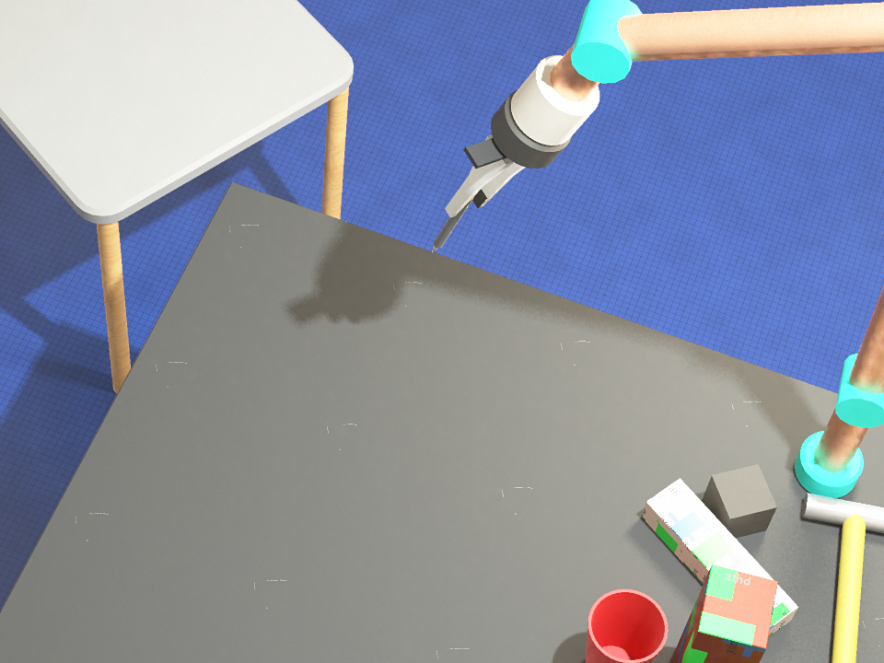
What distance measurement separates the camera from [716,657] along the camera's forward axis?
2.000 m

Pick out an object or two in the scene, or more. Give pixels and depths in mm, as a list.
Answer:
- cube (740, 500): 2206 mm
- box (706, 542): 2196 mm

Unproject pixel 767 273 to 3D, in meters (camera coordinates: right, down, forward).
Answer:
(0.509, -0.090, 3.255)

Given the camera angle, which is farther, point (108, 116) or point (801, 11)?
point (108, 116)

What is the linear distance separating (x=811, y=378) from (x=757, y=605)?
121.7 centimetres

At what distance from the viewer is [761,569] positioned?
2.184 meters

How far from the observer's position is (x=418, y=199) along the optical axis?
3.278m

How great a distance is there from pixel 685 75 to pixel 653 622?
156.1cm

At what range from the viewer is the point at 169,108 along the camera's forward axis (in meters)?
2.756

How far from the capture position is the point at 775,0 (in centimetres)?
356.6

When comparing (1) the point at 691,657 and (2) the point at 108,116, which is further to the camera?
(2) the point at 108,116

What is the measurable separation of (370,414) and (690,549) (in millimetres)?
380

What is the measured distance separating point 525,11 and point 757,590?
171.6 cm

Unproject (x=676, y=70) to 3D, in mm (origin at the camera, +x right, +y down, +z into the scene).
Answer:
(390, -435, 3463)

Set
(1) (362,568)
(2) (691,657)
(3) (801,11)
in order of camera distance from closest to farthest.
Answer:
(3) (801,11) < (2) (691,657) < (1) (362,568)

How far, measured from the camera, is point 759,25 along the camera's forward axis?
1758 mm

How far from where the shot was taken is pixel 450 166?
10.887 ft

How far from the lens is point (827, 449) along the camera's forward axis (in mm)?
2227
